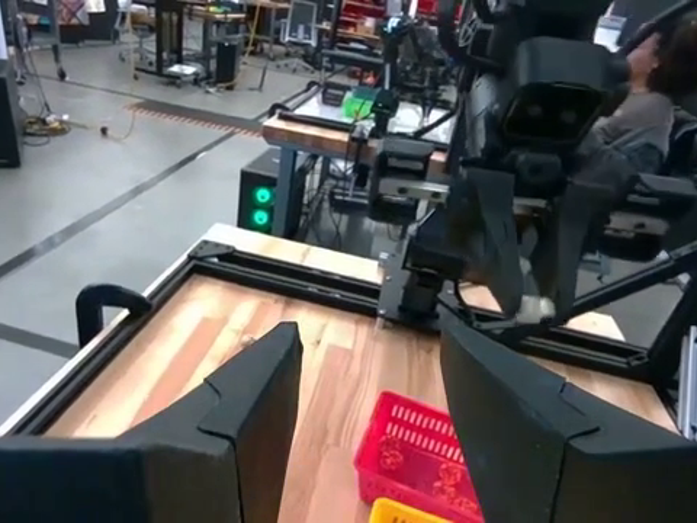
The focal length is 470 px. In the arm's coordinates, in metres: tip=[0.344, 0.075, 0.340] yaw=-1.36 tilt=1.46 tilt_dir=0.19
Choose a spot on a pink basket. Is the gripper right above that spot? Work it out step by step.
Pink basket: at (411, 453)
Going straight down, the gripper lands: below the image
Offset right in the image ~ 0.121 m
Offset up in the image ~ 0.277 m
Image right, in the arm's axes = (cos(yaw), sin(yaw)) = (cos(-1.36), sin(-1.36)) = (0.209, -0.978)
Image up, in the arm's axes = (-sin(yaw), cos(yaw)) = (0.978, 0.209)
Move = offset right * image right + offset up * image up = 0.121 * (0.209, -0.978) + 0.277 * (0.978, 0.209) = (0.296, -0.060) m
Goal = tip + move = (0.344, 0.075) + (0.296, -0.060) = (0.640, 0.015) m
Length of the move = sqrt(0.296**2 + (-0.060)**2) = 0.302 m
Lined up (within 0.02 m)? 0.302 >= 0.02, so no
